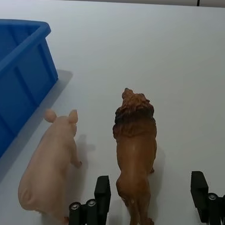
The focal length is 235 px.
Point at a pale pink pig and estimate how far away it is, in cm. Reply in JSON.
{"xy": [50, 166], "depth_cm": 16.2}
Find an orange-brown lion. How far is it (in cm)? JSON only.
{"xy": [136, 151], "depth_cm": 16.0}
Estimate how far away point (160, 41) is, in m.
0.368
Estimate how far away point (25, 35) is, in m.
0.278
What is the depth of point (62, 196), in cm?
16.6
